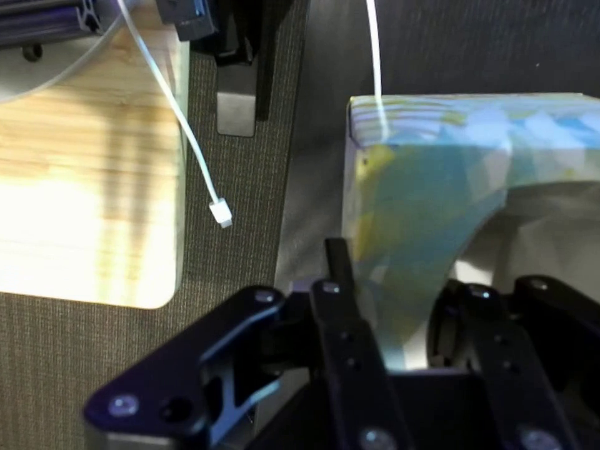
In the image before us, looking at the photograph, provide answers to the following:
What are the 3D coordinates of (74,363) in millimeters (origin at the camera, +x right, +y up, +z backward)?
(-626, -384, -1227)

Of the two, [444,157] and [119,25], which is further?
[119,25]

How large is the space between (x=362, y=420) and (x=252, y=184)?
3.226ft

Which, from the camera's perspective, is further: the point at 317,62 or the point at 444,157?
the point at 317,62

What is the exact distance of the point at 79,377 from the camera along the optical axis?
1241 mm

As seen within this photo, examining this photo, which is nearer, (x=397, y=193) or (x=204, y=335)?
(x=204, y=335)

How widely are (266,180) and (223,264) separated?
0.783 ft

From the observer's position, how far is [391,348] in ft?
0.445

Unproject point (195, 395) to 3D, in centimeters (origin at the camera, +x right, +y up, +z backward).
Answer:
(-2.0, -3.3, -8.7)

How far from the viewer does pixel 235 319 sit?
0.365 ft

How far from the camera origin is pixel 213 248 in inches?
43.22

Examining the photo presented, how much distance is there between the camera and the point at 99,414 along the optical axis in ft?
0.258

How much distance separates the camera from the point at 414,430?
0.270 feet

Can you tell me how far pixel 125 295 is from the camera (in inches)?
10.80

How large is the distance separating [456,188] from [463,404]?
2.37 inches

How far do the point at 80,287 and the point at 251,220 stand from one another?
79.5cm

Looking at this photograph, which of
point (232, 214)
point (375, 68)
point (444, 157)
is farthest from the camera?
point (232, 214)

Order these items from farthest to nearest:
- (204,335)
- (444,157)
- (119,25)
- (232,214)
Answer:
(232,214), (119,25), (444,157), (204,335)

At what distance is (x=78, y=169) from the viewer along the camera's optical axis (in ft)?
0.828

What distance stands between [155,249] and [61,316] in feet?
3.598

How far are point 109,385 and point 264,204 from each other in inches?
38.18

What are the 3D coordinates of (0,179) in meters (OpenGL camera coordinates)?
(-0.174, 0.026, -0.254)

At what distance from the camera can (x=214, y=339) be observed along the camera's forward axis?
0.102 metres
